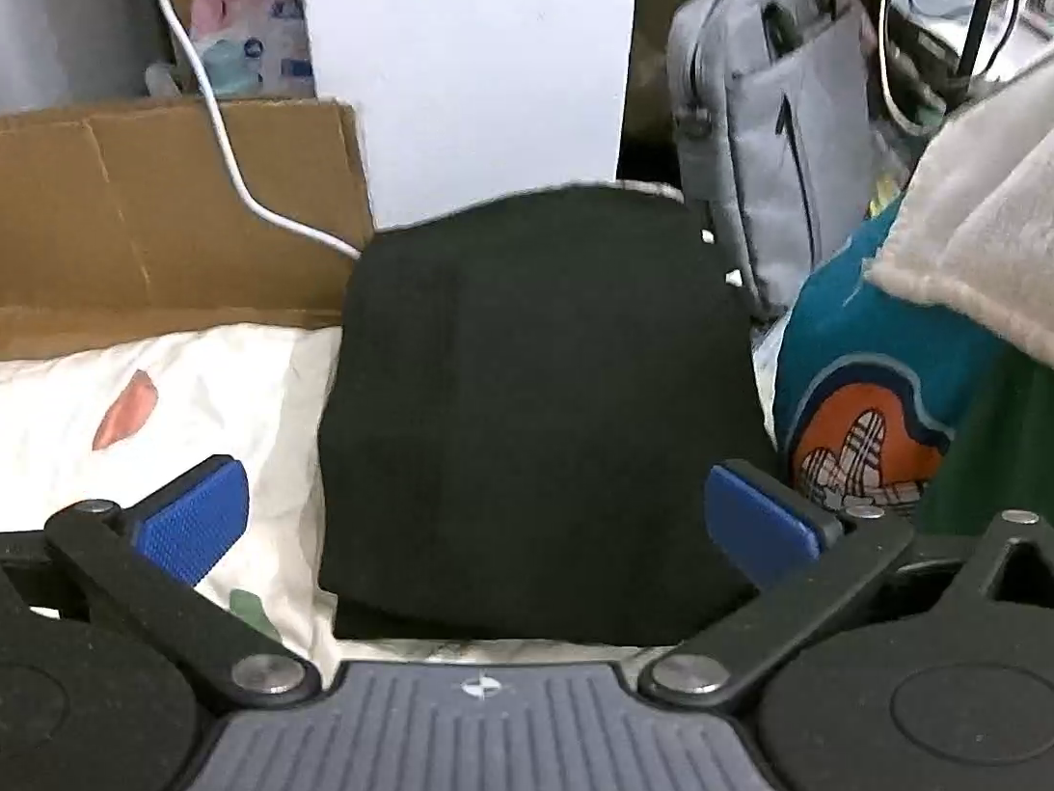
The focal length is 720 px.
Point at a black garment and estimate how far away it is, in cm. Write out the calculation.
Pixel: (547, 367)
Edge pixels: (323, 416), (761, 416)
Size in pixels = 761 - 323 = 438 px
Actual size ~ 27.8 cm
Depth = focal length * actual size / size in pixels = 720 * 27.8 / 438 = 45.7 cm
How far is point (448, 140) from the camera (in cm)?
53.9
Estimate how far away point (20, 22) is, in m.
0.549
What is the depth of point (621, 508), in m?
0.399
